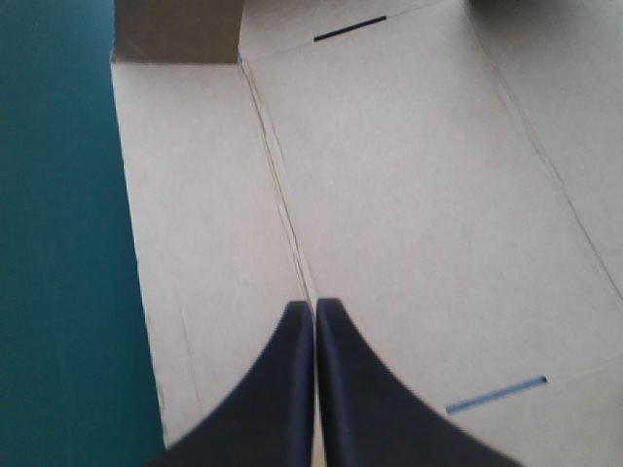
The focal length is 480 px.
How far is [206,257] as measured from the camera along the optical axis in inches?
12.57

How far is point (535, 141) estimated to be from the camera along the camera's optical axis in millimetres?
332

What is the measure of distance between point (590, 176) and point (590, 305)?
8.6 cm

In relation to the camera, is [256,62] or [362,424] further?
[256,62]

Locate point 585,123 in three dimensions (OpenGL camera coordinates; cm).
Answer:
(19.0, 5.9, -33.2)

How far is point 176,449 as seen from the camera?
62 mm

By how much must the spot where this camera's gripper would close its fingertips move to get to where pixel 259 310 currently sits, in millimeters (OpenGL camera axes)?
(-32, -33, -185)

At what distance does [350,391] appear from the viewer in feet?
0.251

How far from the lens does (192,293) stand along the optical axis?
31.0 cm

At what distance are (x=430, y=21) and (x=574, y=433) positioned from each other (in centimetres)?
29.7

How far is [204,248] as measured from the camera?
32.2cm

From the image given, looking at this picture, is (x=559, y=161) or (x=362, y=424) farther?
(x=559, y=161)

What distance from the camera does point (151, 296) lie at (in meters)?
0.309

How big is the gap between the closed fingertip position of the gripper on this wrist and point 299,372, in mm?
37

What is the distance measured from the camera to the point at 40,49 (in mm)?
426

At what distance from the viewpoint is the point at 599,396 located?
0.890 feet

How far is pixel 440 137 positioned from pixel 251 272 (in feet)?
0.533

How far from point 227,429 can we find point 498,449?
0.253m

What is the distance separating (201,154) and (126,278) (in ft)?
0.335

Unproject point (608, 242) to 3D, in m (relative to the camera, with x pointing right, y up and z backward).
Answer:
(0.187, -0.021, -0.302)

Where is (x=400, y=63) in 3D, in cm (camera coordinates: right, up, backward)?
(7.1, 11.2, -36.9)

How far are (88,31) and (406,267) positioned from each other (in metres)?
0.341

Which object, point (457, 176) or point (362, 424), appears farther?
point (457, 176)

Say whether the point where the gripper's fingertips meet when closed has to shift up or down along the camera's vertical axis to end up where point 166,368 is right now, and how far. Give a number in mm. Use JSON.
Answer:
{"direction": "down", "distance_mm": 64}

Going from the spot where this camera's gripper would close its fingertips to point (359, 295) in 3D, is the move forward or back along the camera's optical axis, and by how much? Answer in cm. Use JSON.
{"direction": "forward", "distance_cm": 18.6}
